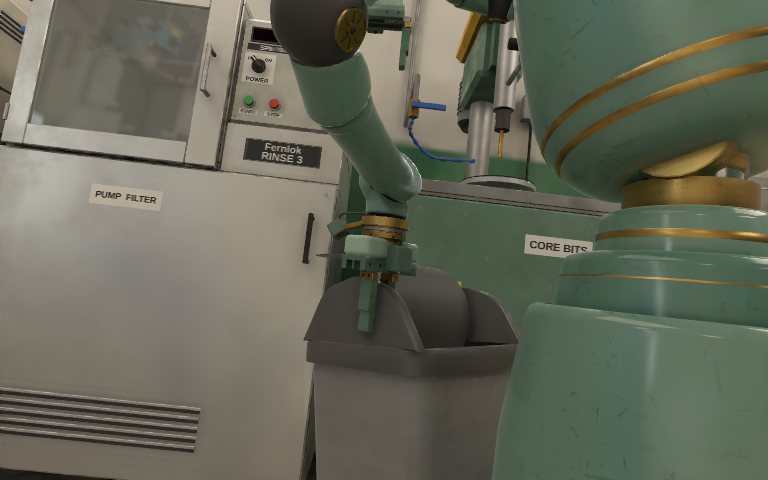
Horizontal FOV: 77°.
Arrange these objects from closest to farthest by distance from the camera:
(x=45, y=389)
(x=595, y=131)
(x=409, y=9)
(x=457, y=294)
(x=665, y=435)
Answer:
1. (x=665, y=435)
2. (x=595, y=131)
3. (x=457, y=294)
4. (x=45, y=389)
5. (x=409, y=9)

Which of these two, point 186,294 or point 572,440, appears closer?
point 572,440

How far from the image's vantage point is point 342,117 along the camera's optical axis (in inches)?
20.22

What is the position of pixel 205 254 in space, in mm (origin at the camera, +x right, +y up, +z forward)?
(-402, -33, 1094)

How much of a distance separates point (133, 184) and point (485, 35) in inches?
42.97

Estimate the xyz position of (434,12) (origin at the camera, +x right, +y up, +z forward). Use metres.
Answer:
(0.210, 0.945, 2.014)

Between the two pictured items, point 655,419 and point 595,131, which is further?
point 595,131

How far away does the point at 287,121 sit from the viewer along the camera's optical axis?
115.6cm

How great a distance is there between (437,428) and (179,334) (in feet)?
2.201

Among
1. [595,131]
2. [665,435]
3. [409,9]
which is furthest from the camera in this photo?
[409,9]

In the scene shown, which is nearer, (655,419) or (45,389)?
(655,419)

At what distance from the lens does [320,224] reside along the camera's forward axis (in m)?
1.114

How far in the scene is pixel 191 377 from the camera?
106.0 cm

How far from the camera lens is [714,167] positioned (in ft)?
1.515

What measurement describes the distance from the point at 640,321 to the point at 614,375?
1.93 inches

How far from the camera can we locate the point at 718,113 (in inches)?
16.28

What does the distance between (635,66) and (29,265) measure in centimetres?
121.4

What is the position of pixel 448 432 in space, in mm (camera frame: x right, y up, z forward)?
(89, -266, 670)

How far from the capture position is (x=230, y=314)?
1.080 meters

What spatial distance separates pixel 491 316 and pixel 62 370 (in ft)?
3.012

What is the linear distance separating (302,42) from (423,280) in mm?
506

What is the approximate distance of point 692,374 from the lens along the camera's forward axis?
36.5 cm

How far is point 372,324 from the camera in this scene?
2.244ft
